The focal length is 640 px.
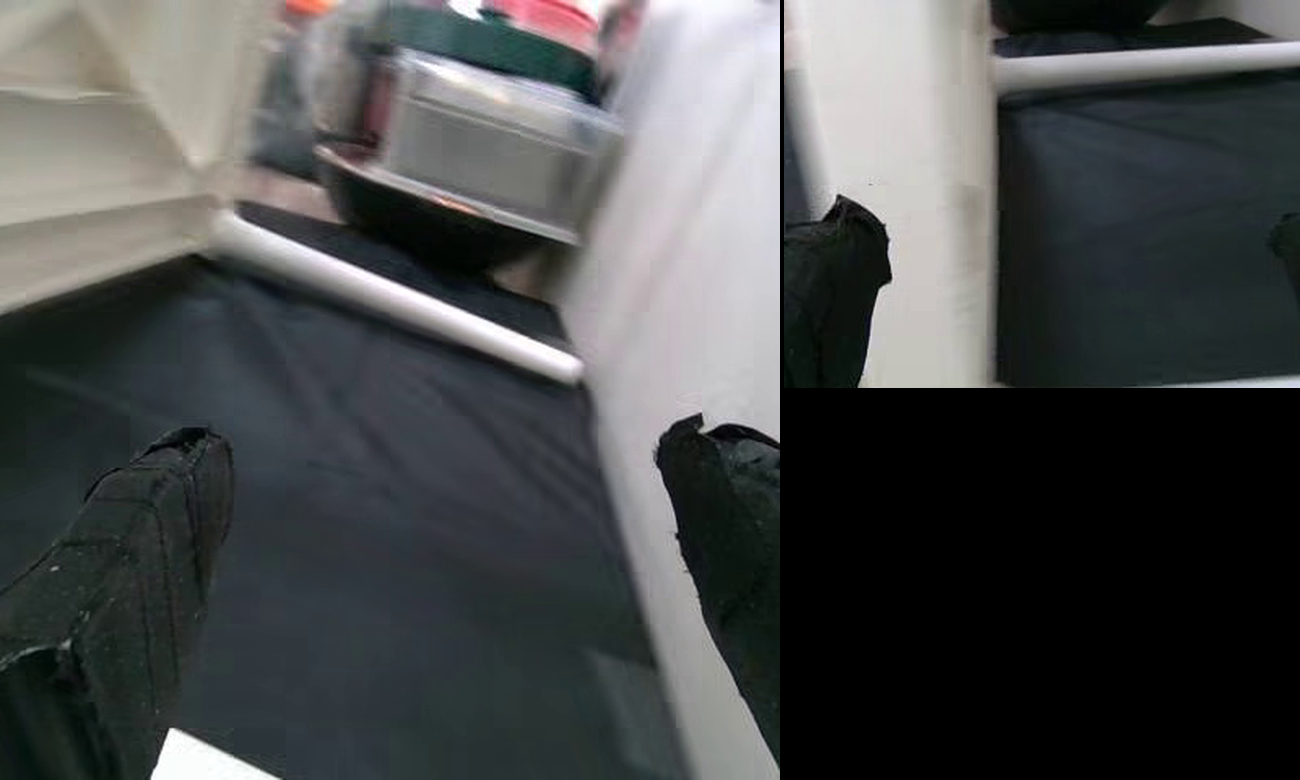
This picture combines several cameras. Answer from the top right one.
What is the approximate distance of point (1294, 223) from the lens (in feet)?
0.333

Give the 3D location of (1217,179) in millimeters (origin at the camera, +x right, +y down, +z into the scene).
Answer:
(133, -11, 482)

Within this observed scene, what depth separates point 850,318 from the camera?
8.7 cm

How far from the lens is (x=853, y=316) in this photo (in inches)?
3.49

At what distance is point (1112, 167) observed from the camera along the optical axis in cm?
51.6

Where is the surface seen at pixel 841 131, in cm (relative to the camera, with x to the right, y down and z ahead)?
(-4.9, -1.5, 15.3)

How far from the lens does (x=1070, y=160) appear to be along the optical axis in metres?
0.535

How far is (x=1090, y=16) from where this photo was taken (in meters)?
0.924

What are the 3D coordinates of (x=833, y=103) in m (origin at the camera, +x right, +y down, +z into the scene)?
(-0.050, -0.022, 0.149)

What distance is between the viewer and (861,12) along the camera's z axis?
0.141 m

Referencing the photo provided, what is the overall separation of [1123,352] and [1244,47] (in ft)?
1.602

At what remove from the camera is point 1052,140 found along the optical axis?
0.582 m

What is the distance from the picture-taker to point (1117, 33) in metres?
0.911
